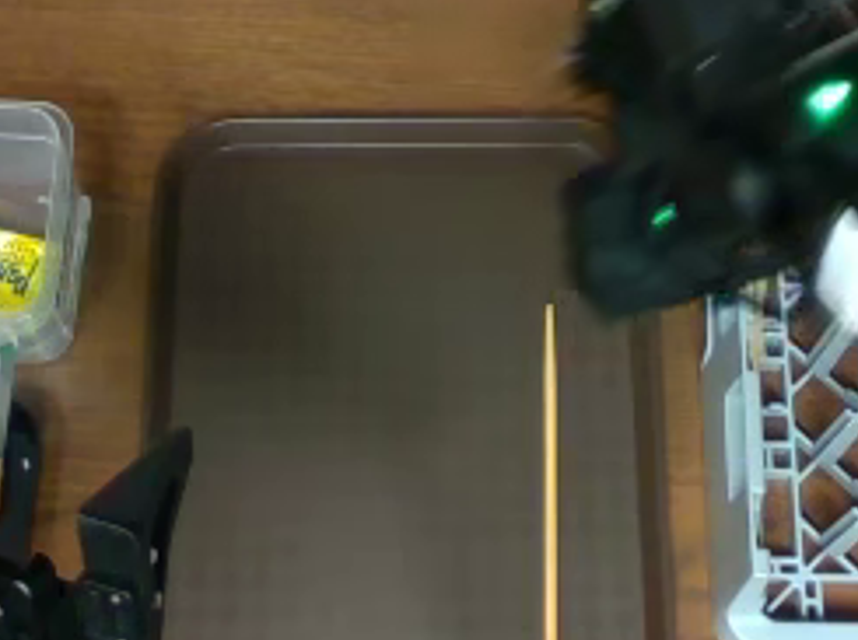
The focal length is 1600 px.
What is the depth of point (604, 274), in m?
0.681
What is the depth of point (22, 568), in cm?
46.4
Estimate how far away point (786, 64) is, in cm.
57.5
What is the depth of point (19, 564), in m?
0.465
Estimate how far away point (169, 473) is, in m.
0.522
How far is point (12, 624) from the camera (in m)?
0.475
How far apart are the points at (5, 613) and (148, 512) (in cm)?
5.1
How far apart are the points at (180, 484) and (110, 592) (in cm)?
6.4
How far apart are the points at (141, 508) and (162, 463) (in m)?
0.032
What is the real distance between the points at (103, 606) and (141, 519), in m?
0.031
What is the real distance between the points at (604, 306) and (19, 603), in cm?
30.2
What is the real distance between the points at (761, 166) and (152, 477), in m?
0.220
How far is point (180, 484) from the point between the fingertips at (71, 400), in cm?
5.4
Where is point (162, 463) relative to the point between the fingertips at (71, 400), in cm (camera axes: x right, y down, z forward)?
3.9, 1.8, -4.4
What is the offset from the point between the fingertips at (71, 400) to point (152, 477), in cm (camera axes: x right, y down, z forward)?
3.7, 2.1, -5.5
